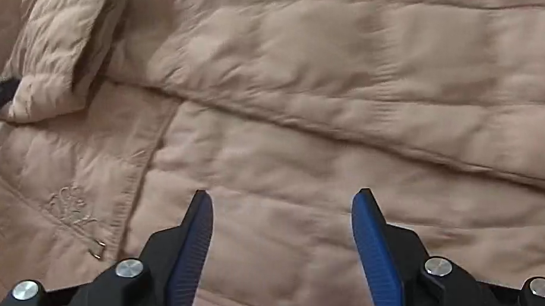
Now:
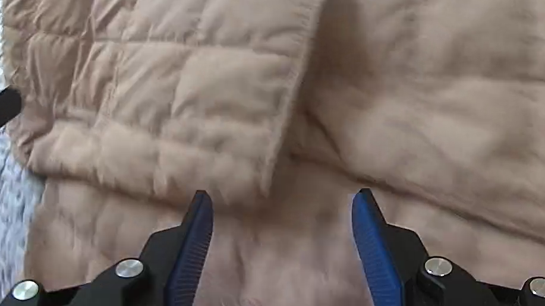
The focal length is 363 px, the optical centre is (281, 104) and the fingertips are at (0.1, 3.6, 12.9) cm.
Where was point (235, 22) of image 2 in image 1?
out of view
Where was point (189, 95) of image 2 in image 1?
[46, 41]
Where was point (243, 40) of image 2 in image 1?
[77, 0]
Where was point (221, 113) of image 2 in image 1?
[58, 47]
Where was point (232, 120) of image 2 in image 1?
[62, 50]
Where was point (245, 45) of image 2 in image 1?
[76, 3]
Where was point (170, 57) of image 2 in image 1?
[45, 23]
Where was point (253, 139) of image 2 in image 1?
[67, 59]
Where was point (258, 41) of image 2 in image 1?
out of view
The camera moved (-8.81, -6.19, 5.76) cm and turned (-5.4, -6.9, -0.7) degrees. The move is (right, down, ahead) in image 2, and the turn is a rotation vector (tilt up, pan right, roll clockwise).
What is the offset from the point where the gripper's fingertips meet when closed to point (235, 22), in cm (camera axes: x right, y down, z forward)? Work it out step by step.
In image 1: out of view, so can't triangulate
Estimated depth ≈ 18.0 cm
Right of the camera = (x - centre x) · depth / focal length = (235 - 281) · 18.0 / 363 = -2.3 cm
Down from the camera = (y - centre y) · depth / focal length = (22 - 104) · 18.0 / 363 = -4.1 cm
Offset = (right, down, depth) - fingertips = (-2.3, -4.1, 18.0) - (0.1, 3.6, 12.9) = (-2.4, -7.7, 5.1) cm
Between the fingers? no
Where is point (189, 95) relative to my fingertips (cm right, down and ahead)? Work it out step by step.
In image 1: (46, 41)
Lens distortion: too large to triangulate
Estimated depth ≈ 17.8 cm
Right of the camera = (x - centre x) · depth / focal length = (189 - 281) · 17.8 / 363 = -4.5 cm
Down from the camera = (y - centre y) · depth / focal length = (95 - 104) · 17.8 / 363 = -0.4 cm
Offset = (right, down, depth) - fingertips = (-4.5, -0.4, 17.8) - (0.1, 3.6, 12.9) = (-4.6, -4.0, 4.9) cm
Between the fingers? no
